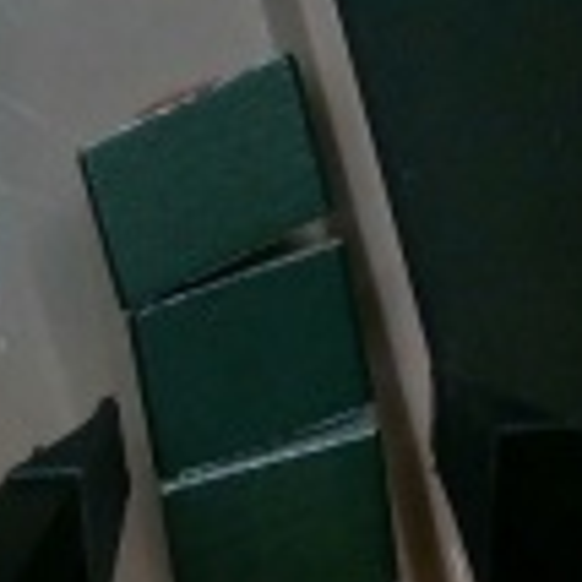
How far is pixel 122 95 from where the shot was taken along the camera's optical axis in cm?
16.8

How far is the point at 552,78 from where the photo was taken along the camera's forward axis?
172 mm

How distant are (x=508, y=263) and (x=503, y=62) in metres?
0.030

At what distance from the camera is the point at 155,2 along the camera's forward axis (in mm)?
167

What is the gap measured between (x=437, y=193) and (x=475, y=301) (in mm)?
18

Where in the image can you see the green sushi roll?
[263, 421]

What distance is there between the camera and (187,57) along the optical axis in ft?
0.552

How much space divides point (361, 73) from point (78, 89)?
56mm

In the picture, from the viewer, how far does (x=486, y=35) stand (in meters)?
0.171

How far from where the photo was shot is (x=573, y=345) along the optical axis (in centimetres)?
17.5

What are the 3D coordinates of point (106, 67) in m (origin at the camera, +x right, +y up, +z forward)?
(-0.037, 0.033, 0.168)

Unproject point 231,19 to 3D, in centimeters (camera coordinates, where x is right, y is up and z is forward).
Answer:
(-1.2, 4.0, 16.8)

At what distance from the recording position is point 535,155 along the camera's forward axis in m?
0.173

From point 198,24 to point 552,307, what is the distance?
8.3 centimetres

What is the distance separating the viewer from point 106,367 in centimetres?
17.2
